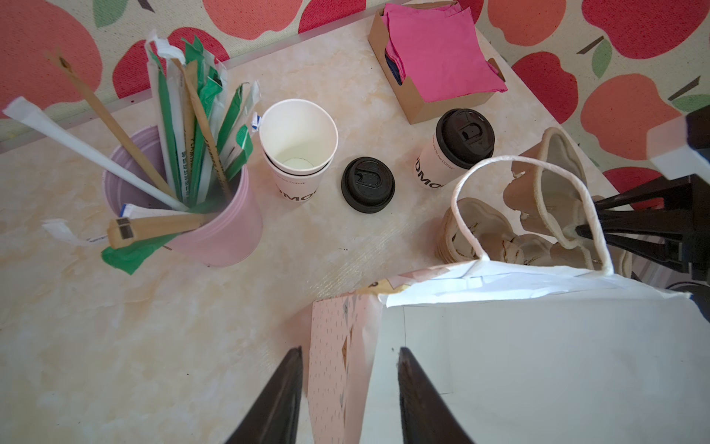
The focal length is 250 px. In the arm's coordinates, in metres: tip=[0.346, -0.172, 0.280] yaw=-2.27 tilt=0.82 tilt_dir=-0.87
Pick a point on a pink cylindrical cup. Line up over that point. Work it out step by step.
Pink cylindrical cup: pixel (235, 221)
Where the gripper would land: (311, 325)
Gap right in the image ≈ -0.083 m
Gap up in the image ≈ 0.094 m
Image right, in the arm's axes = (cos(yaw), sin(yaw)) = (cos(-2.27), sin(-2.27)) = (-0.644, -0.765)
Image up, in the arm's axes = (-sin(yaw), cos(yaw)) = (0.765, -0.644)
Move = gap right × image right + gap up × image up = -0.083 × (-0.644, -0.765) + 0.094 × (0.765, -0.644) = (0.125, 0.003) m
Target = tip + move = (0.346, -0.172) + (0.125, 0.003) = (0.471, -0.169) m
Length of the move = √(0.125² + 0.003²) = 0.125 m
Lined up already (within 0.02 m)? 0.125 ≥ 0.02, so no
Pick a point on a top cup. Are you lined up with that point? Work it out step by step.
Top cup: pixel (297, 128)
Where the gripper would land: (311, 325)
Gap right in the image ≈ -0.034 m
Gap up in the image ≈ 0.225 m
Image right, in the arm's axes = (cos(yaw), sin(yaw)) = (cos(-2.27), sin(-2.27)) = (-0.644, -0.765)
Image up, in the arm's axes = (-sin(yaw), cos(yaw)) = (0.765, -0.644)
Move = gap right × image right + gap up × image up = -0.034 × (-0.644, -0.765) + 0.225 × (0.765, -0.644) = (0.194, -0.119) m
Target = tip + move = (0.346, -0.172) + (0.194, -0.119) = (0.540, -0.291) m
Length of the move = √(0.194² + (-0.119)²) = 0.228 m
Lined up (within 0.02 m)? 0.228 ≥ 0.02, so no
